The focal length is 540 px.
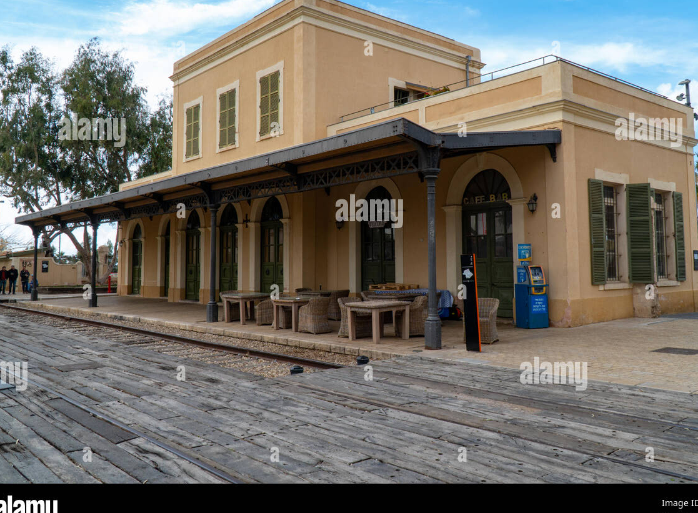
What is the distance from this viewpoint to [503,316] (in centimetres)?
1077

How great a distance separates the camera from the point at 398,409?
15.3 ft

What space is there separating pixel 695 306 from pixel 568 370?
8.52 m

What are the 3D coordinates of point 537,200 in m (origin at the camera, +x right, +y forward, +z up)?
(3.47, 9.72, 1.03)

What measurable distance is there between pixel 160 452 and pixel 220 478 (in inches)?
28.1

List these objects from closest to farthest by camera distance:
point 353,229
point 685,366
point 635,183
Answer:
point 685,366, point 635,183, point 353,229

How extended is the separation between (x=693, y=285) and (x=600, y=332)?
5.27 meters

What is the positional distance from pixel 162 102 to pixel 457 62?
18.6m

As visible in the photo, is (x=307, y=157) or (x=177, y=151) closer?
(x=307, y=157)

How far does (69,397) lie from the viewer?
529cm

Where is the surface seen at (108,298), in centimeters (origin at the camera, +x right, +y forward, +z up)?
(-974, 2218, -169)

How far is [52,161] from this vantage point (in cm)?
2652

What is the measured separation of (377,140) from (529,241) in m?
3.63

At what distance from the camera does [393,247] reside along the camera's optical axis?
12.6 m

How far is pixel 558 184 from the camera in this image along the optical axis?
9438mm

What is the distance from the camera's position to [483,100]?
34.3 ft

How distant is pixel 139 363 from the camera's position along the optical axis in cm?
730

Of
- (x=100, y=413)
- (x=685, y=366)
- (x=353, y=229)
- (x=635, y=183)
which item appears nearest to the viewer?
(x=100, y=413)

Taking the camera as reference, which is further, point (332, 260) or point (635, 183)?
point (332, 260)

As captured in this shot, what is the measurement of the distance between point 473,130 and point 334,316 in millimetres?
4969

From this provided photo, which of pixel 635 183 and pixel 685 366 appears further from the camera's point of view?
pixel 635 183

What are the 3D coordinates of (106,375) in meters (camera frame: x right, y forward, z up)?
(-2.86, 6.48, -1.40)

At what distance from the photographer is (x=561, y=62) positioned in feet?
30.7
